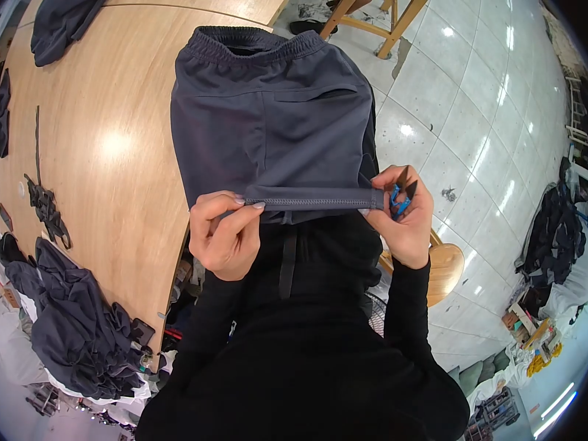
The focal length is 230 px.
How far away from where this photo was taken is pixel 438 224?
52.71 inches

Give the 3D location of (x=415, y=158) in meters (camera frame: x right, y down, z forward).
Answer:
(0.707, -0.355, 1.140)

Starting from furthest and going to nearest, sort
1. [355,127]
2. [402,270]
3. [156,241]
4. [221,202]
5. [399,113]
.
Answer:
[399,113] > [156,241] > [402,270] > [355,127] > [221,202]

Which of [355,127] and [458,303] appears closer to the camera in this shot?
[355,127]

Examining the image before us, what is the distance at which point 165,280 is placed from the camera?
444 mm

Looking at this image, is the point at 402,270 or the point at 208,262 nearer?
the point at 208,262

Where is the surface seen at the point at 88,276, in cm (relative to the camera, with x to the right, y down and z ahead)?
(-59.0, 16.7, 43.8)

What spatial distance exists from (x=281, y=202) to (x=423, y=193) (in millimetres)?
176

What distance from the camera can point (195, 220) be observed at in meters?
0.220

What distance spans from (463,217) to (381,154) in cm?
89.6

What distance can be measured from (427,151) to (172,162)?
4.297 feet

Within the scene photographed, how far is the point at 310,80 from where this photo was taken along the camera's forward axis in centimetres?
28.6

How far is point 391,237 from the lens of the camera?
261 mm

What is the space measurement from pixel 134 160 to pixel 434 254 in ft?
2.781

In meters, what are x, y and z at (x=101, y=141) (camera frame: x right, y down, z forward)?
(-0.380, -0.159, 0.307)

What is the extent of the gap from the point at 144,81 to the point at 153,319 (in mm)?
602

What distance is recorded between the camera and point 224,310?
353 millimetres

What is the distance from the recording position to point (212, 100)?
263 millimetres

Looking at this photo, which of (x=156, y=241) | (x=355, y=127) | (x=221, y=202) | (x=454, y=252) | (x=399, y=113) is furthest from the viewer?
(x=399, y=113)

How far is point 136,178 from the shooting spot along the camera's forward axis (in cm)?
34.4

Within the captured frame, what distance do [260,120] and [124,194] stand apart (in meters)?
0.306

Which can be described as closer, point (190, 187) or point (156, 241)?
point (190, 187)

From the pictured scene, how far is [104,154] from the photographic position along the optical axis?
1.046ft
